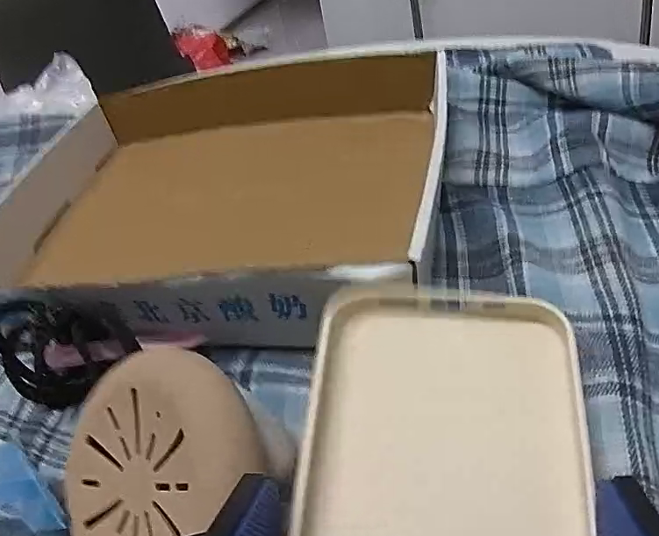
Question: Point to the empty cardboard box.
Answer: (190, 292)

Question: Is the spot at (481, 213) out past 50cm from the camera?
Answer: No.

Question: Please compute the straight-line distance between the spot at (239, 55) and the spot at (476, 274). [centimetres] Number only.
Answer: 293.9

